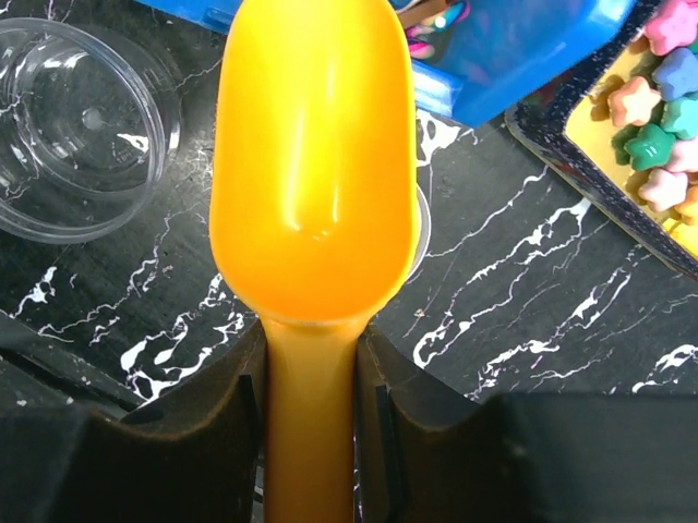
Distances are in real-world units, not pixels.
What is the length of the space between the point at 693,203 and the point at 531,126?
12.0 centimetres

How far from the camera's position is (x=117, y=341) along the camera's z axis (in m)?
0.28

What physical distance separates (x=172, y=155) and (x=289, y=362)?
161 millimetres

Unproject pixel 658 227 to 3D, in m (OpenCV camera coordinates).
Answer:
(0.144, -0.016, 0.229)

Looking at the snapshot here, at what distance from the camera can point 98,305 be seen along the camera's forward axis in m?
0.26

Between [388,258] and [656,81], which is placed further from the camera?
[656,81]

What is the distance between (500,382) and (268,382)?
0.25 meters

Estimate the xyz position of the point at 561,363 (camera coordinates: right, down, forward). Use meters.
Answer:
(0.144, 0.070, 0.330)

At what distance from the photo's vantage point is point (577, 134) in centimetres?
26.0

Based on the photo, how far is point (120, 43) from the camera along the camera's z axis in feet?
0.69

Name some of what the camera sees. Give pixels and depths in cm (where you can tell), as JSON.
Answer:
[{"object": "gold tray", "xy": [598, 180], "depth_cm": 22.0}, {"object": "yellow scoop", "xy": [314, 163], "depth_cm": 13.4}, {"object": "clear cup", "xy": [47, 125]}]

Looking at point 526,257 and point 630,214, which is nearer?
point 630,214

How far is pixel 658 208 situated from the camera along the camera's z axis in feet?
0.89

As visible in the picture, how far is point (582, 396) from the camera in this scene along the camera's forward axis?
0.115 feet

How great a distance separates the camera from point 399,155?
0.408 feet

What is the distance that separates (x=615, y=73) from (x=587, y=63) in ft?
0.19

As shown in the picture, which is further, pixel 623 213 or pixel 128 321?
pixel 128 321

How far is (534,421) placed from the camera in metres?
0.03
